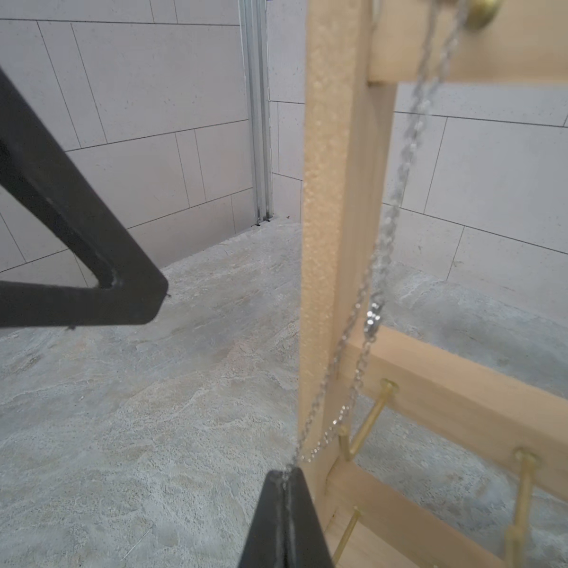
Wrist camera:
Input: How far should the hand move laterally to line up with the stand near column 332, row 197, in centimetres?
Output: Right 1.2 cm
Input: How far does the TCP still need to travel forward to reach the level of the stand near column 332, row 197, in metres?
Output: 0.020 m
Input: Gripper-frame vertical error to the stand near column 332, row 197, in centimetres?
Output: Up 7.4 cm
